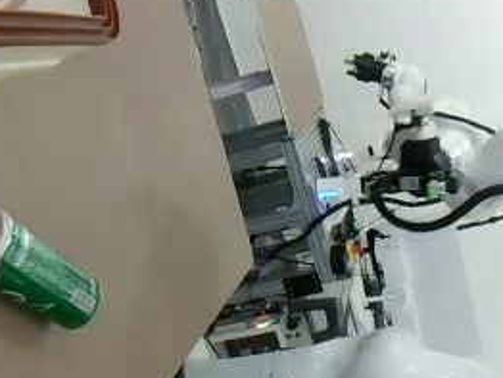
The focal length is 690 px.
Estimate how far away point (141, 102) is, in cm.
87.0
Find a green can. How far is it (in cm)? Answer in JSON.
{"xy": [0, 252], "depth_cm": 47.8}
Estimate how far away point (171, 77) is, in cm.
98.6
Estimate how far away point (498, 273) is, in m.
4.30
